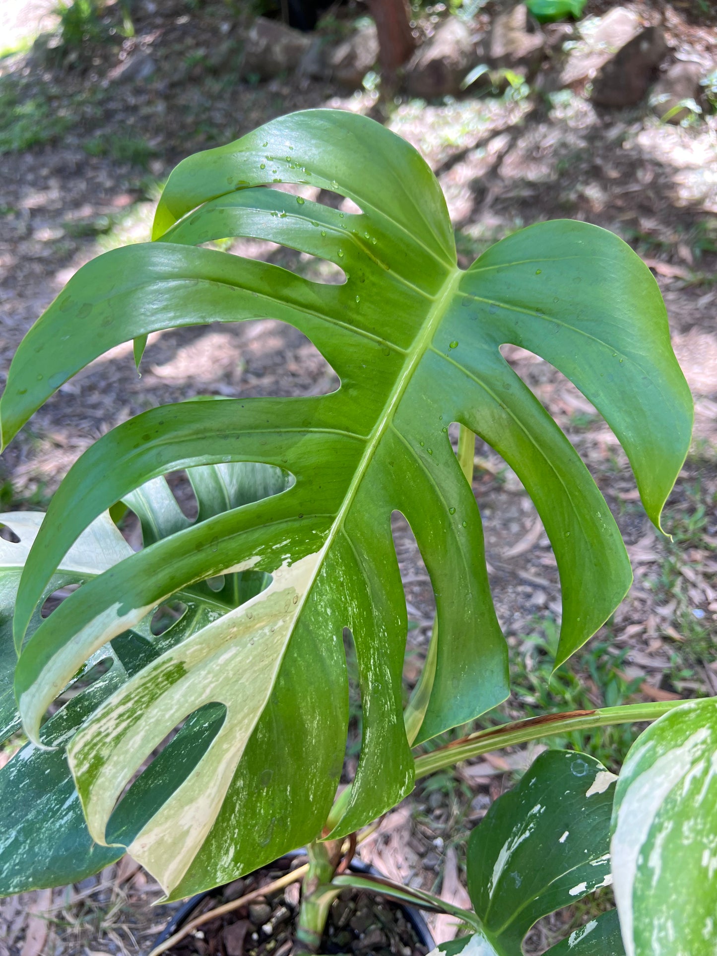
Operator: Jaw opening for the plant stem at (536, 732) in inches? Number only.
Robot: 0.5
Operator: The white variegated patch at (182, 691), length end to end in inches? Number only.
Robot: 6.8
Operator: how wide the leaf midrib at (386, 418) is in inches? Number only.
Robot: 0.3
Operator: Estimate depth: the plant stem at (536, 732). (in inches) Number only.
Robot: 21.6
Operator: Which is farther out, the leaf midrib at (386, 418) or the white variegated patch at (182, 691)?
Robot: leaf midrib
